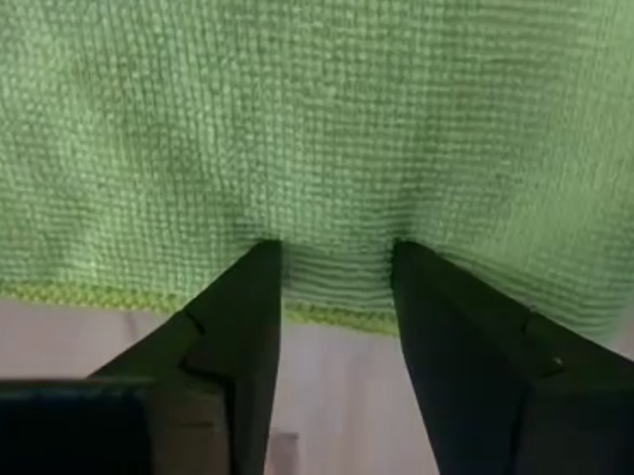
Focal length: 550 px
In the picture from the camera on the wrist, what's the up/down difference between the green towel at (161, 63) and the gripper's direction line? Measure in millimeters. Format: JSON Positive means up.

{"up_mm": 40}

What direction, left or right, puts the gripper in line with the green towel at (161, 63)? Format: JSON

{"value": "left"}

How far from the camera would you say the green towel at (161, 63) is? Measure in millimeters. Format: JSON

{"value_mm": 98}

